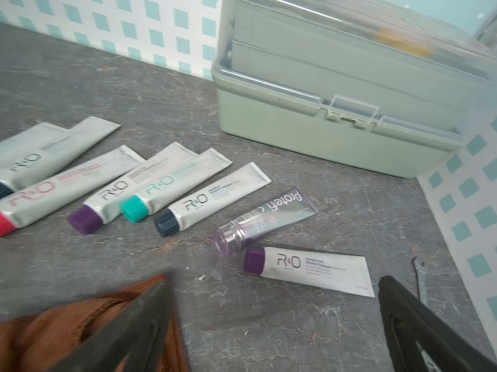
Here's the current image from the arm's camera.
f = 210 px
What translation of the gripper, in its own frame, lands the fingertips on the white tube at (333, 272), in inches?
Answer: right 3.0in / down 4.9in / forward 5.0in
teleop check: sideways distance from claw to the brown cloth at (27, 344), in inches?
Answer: left 8.2in
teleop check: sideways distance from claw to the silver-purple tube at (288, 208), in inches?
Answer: right 0.8in
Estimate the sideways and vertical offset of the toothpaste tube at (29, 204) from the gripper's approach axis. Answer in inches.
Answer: left 10.3in / down 1.2in
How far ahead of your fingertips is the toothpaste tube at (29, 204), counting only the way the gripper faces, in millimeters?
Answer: 124mm
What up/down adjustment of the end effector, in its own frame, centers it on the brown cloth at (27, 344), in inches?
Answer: down 4.2in
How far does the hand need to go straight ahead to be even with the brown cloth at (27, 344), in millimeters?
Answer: 36mm
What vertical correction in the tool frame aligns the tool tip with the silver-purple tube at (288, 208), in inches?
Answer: down 3.2in
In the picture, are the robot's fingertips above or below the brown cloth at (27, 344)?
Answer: above
